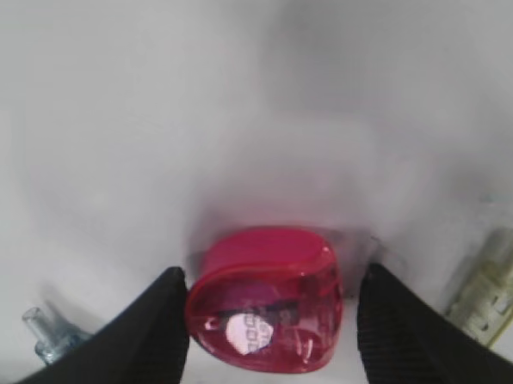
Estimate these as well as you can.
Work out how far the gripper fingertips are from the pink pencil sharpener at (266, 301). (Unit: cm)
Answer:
1.4
